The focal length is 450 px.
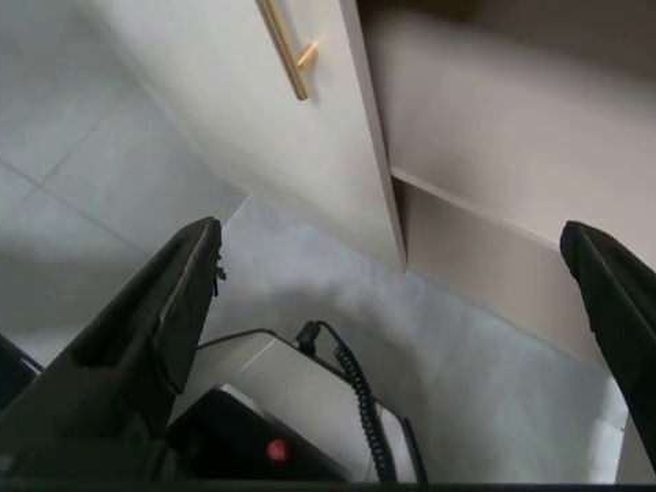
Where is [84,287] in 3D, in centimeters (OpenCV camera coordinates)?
(-40.6, 7.0, 78.7)

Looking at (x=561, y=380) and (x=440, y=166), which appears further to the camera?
(x=561, y=380)

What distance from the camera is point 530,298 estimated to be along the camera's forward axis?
0.68 meters

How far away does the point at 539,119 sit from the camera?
1.598 feet

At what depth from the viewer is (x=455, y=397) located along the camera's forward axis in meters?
0.76

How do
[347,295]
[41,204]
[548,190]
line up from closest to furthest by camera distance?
[548,190]
[41,204]
[347,295]

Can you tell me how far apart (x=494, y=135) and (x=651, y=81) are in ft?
0.59

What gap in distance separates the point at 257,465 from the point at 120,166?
501mm

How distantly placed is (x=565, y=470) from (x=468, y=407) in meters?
0.17

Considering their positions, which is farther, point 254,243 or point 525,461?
point 254,243

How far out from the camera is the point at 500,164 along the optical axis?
48.2cm

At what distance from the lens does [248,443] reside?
2.323ft

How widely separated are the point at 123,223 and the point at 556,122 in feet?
2.20

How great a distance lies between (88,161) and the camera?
2.194ft

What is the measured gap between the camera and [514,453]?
69.5 cm

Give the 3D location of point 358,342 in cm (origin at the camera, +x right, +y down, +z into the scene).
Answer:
(6.1, 18.3, 85.6)

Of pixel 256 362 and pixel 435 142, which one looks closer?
pixel 435 142

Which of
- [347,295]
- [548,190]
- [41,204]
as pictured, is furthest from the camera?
[347,295]

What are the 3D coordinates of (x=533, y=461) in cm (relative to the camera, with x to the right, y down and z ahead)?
(32.3, 33.7, 68.2)

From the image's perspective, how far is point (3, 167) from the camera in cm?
58.6

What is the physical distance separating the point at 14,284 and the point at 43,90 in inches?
11.31

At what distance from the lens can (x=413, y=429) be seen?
30.03 inches

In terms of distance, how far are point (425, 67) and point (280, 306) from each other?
56.1cm
